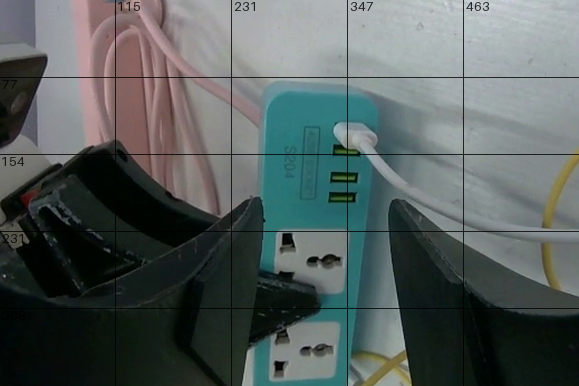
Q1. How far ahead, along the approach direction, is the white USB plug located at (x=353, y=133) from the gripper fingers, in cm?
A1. 3.9 centimetres

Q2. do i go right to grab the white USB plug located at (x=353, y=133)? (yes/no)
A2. yes

